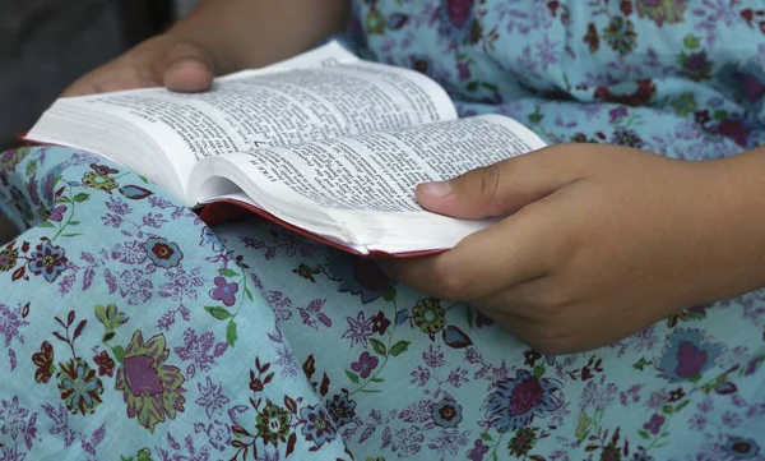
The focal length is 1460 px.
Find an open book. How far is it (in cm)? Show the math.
Pixel: (302, 146)
Edge pixels: (38, 123), (539, 146)
Size in the image = sqrt((539 - 38)^2 + (146 - 123)^2) = 502 px
True size ≈ 19.0 cm
Distance = focal length * true size / size in the image = 1460 * 19.0 / 502 = 55.3 cm
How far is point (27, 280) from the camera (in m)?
0.48
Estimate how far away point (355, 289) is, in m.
0.52
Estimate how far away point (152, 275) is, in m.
0.48
